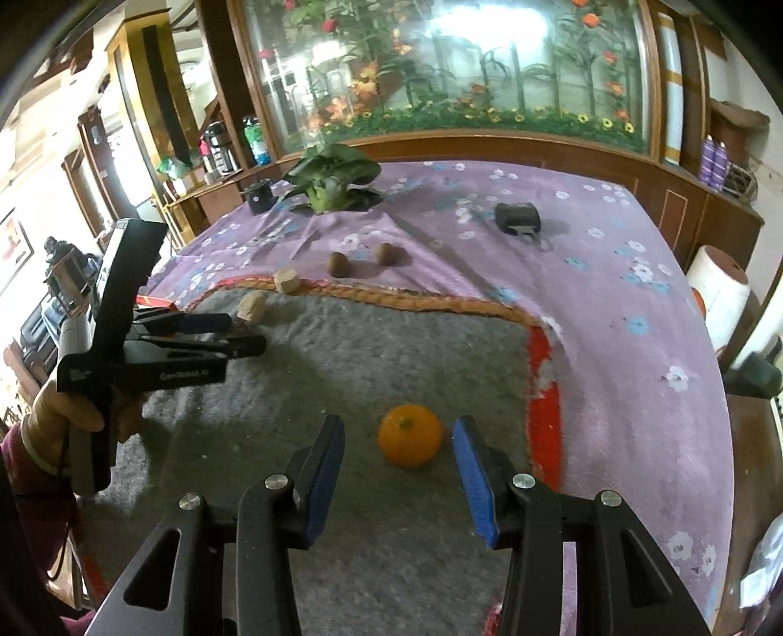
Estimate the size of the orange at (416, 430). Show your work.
Actual span ≈ 3.4 cm
Edges: (382, 451), (438, 418)
Span in the image = √((438 − 382)² + (451 − 418)²) = 65 px
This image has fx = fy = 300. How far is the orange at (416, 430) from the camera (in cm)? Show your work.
Distance from the camera = focal length × actual span / span in the image = 300 × 3.4 / 65 = 15.7 cm
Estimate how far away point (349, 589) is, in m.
0.12
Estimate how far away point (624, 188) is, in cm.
37.5
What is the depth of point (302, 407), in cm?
19.9
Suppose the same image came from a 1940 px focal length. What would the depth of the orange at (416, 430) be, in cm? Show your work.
Distance from the camera = focal length × actual span / span in the image = 1940 × 3.4 / 65 = 101.5 cm
